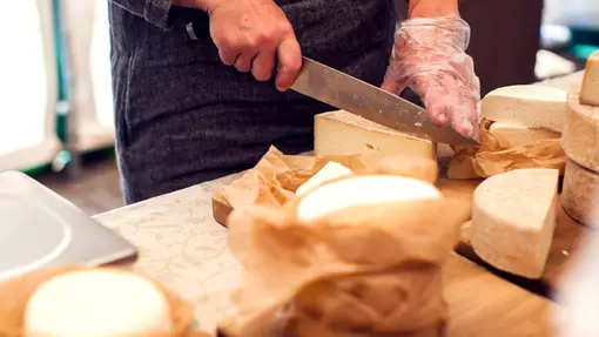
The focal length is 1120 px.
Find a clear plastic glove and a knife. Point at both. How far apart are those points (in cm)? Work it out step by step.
Clear plastic glove: at (437, 71), depth: about 137.0 cm
Knife: at (356, 98), depth: about 129.2 cm
Offset in the image plane: about 11.0 cm
Depth offset = 137.0 - 129.2 = 7.8 cm
Distance = sqrt(offset in the image plane^2 + depth offset^2) = sqrt(11.0^2 + 7.8^2) = 13.5 cm
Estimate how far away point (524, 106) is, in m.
1.365
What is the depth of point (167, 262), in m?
1.140
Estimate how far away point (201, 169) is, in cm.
139.4
